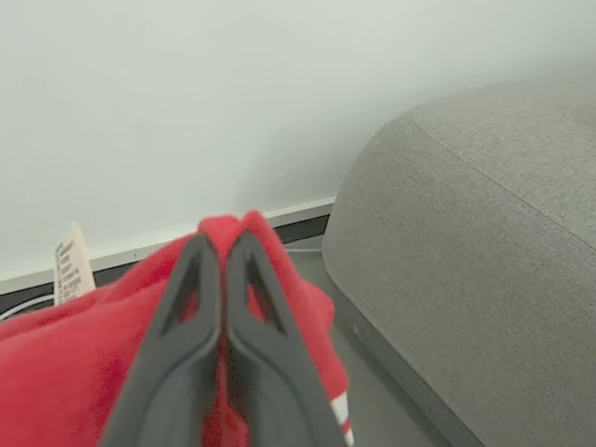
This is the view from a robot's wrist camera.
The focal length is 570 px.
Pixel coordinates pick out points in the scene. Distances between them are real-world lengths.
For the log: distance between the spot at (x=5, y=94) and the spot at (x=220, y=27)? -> 0.227 metres.
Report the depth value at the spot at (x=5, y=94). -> 0.497 metres.
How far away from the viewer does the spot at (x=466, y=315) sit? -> 0.557 metres.
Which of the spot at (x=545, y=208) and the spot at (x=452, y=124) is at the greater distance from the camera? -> The spot at (x=452, y=124).
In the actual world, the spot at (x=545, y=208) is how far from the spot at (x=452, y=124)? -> 0.135 metres.
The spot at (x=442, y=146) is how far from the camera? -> 0.587 metres.
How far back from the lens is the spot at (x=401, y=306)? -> 0.617 metres.
